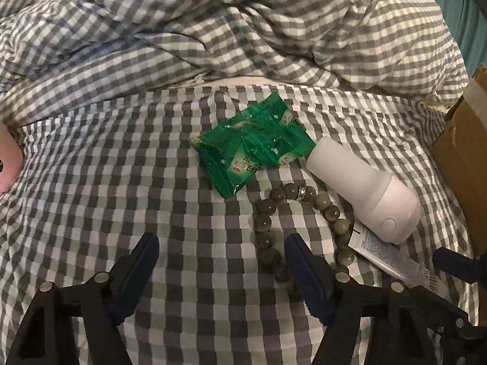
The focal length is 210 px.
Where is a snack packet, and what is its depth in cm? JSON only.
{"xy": [249, 146], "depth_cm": 14.0}
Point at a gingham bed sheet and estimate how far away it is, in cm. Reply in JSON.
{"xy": [127, 165], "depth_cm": 16.1}
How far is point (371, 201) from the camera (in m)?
0.110
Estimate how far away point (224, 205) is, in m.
0.141
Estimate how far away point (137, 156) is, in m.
0.167
